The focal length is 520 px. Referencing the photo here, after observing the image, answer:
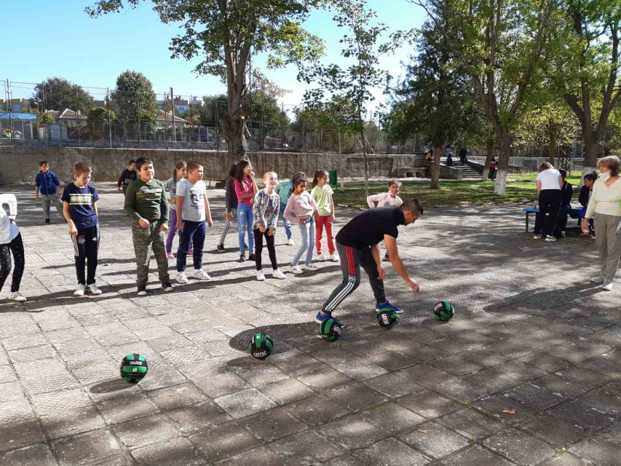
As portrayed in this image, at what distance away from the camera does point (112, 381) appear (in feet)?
14.4

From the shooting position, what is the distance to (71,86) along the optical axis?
96.3 ft

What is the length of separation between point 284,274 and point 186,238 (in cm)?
171

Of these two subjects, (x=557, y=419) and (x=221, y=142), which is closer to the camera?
(x=557, y=419)

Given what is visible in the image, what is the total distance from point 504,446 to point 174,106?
29028mm

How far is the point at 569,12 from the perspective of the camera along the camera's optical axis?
22.5m

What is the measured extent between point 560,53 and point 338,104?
899 centimetres

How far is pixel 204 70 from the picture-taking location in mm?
23633

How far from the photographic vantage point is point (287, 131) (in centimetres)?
3259

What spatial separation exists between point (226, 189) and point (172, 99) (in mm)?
21460

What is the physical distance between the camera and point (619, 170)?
743 cm

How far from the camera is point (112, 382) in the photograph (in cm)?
438

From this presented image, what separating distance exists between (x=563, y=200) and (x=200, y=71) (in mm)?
17227

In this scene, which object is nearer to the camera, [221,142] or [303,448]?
[303,448]

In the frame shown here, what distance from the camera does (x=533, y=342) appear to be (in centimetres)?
543

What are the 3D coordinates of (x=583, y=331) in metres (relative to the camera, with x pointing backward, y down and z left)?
(-5.75, 1.09, -3.01)

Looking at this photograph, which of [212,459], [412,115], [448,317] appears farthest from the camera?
[412,115]

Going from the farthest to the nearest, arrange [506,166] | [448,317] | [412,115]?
[412,115] > [506,166] > [448,317]

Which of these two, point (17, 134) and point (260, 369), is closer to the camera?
point (260, 369)

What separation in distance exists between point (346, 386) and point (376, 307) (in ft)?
6.18

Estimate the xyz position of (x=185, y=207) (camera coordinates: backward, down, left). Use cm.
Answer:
(-774, -38, 186)

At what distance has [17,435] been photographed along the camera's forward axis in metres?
3.53

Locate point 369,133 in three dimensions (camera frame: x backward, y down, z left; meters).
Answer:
(-36.61, -6.98, -4.14)
